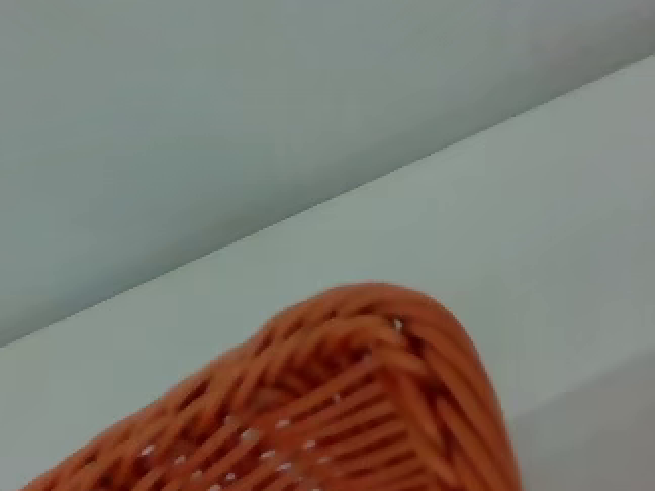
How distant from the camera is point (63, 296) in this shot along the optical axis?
0.55m

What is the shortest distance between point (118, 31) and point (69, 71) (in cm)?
2.8

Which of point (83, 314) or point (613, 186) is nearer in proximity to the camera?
point (613, 186)

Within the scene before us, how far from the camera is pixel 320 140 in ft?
1.51

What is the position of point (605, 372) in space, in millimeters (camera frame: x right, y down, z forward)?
(76, 35, 340)

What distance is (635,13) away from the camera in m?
0.41

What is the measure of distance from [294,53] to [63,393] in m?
0.19

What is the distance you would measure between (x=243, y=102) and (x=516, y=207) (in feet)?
0.36

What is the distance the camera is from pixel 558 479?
328 millimetres

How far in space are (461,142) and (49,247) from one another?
0.623ft

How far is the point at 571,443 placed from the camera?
0.33m

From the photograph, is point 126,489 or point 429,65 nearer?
point 126,489

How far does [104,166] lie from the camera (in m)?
0.48

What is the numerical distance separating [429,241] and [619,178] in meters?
0.07

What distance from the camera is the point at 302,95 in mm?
443

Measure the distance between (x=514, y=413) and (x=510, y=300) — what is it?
4.3cm

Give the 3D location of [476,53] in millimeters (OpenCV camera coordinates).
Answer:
(50, -65, 424)

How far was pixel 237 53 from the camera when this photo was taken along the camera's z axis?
16.81 inches

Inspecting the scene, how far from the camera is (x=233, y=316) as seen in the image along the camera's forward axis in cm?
47.4

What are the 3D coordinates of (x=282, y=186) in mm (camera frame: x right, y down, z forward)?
(-18, -23, 484)

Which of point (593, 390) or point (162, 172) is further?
point (162, 172)
